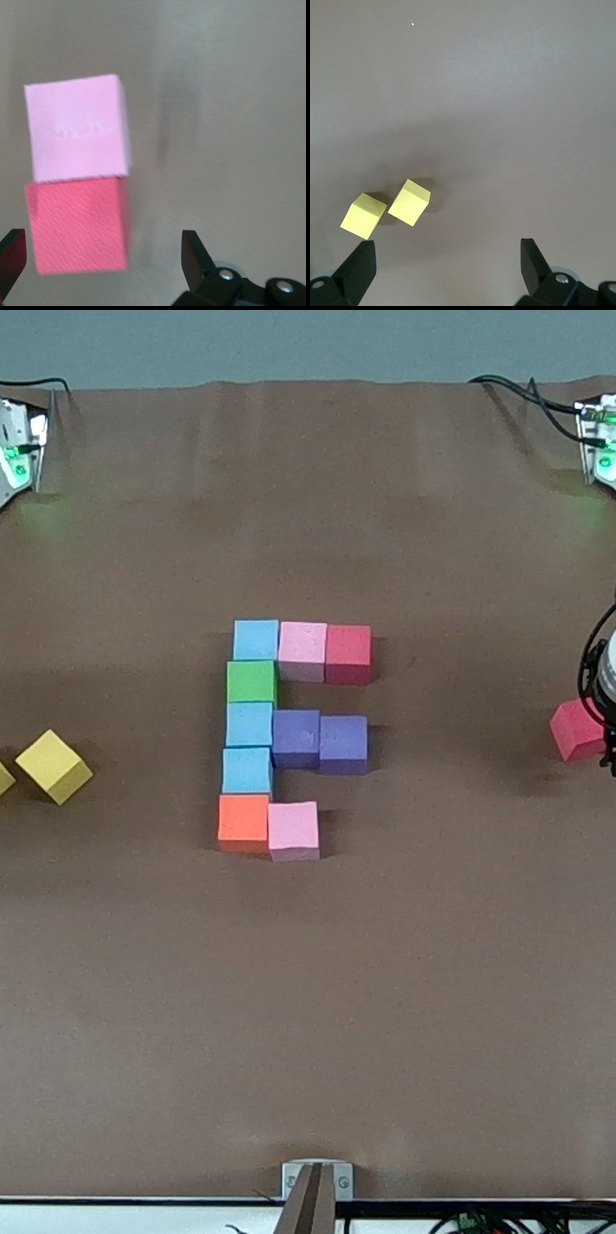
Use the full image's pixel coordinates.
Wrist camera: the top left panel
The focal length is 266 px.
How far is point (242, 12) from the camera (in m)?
0.210
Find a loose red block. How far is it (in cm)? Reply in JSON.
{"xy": [77, 225], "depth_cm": 16.8}
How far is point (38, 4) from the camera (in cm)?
22.2
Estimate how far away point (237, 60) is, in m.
0.213
